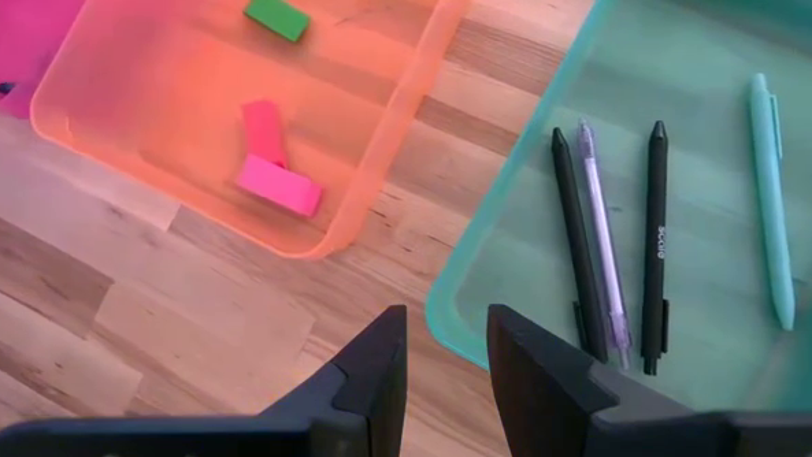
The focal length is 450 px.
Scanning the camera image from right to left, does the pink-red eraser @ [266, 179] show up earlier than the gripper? no
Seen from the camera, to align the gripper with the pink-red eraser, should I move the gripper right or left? left
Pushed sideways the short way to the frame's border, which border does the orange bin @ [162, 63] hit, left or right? left
